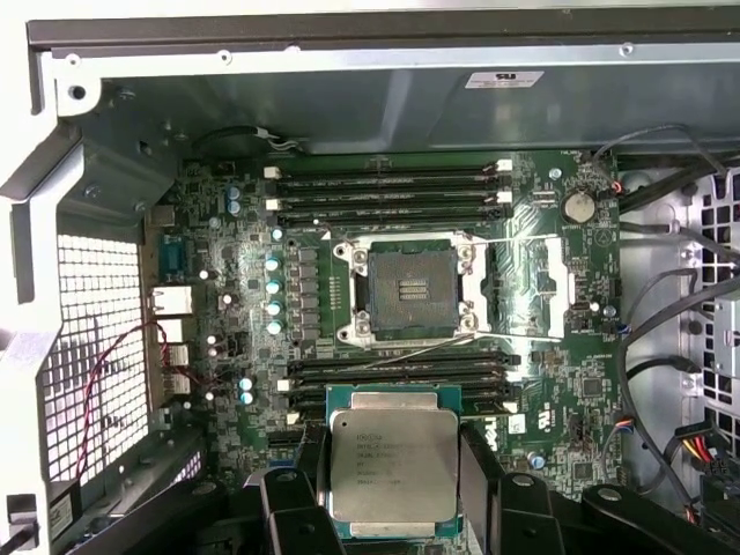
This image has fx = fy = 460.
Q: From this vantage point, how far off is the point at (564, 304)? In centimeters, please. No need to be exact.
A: It's about 25cm away.
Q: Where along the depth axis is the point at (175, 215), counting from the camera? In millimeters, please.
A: 296mm from the camera.
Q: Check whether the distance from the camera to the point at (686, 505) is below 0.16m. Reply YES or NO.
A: NO
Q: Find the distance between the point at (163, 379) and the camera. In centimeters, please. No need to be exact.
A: The camera is 29cm from the point at (163, 379).
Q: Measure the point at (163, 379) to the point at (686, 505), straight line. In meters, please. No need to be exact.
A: About 0.35m, straight-line.
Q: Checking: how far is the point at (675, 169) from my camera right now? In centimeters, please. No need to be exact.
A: It's 33cm away.
